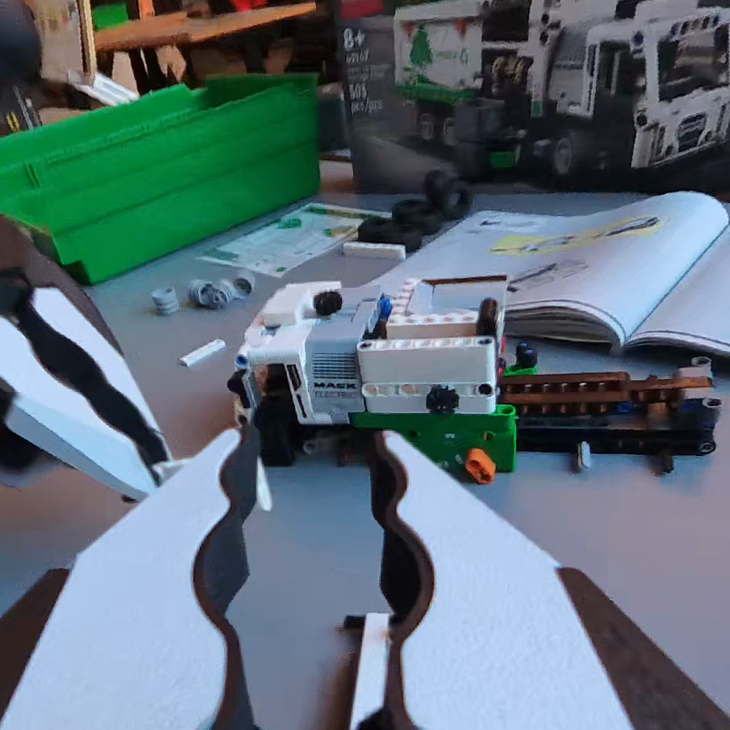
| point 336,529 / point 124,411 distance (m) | 0.102 |
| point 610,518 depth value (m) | 0.258 |
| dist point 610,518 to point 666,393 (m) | 0.066 |
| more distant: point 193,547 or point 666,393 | point 666,393 |
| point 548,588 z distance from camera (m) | 0.087 |
